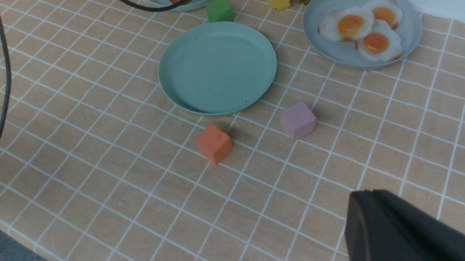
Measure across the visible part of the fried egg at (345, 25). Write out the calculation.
True size ≈ 9.0 cm
Edge pixels: (318, 31), (374, 19)
Size in the image = √((374 - 318)² + (31 - 19)²) = 57 px
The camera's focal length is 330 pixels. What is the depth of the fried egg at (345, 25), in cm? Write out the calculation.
Distance from the camera = focal length × true size / size in the image = 330 × 9.0 / 57 = 52.1 cm
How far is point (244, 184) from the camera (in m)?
0.440
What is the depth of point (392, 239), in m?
0.086
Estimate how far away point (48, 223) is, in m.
0.437
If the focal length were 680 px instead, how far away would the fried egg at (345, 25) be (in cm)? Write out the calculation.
Distance from the camera = focal length × true size / size in the image = 680 × 9.0 / 57 = 107.4 cm
